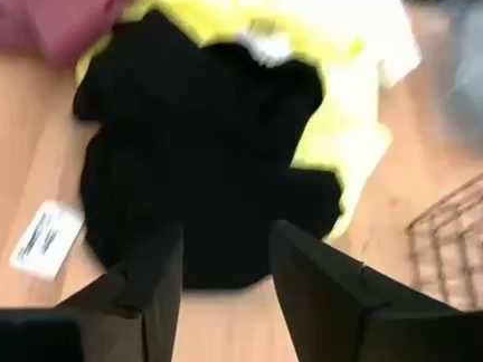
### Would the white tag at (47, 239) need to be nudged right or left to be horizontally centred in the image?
right

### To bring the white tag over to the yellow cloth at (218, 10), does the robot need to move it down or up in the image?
up

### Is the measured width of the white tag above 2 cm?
yes

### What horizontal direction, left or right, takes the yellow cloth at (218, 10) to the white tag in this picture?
left

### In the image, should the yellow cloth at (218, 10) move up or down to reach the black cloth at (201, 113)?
down

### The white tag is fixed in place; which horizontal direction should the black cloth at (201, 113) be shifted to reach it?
left

